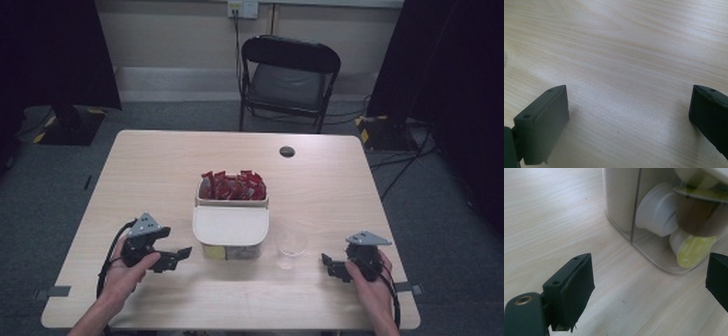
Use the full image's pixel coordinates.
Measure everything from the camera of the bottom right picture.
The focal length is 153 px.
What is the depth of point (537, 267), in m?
0.156
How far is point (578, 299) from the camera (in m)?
0.079
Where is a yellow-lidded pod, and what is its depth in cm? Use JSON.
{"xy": [692, 242], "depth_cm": 14.8}
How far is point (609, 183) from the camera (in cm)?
15.9
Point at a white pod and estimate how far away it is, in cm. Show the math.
Location: (658, 213)
Opposite edges: (656, 185), (656, 234)
Apparent size = 234 − 185 = 49 px
True size ≈ 4.6 cm
Distance = focal length × true size ÷ apparent size = 153 × 4.6 ÷ 49 = 14.4 cm
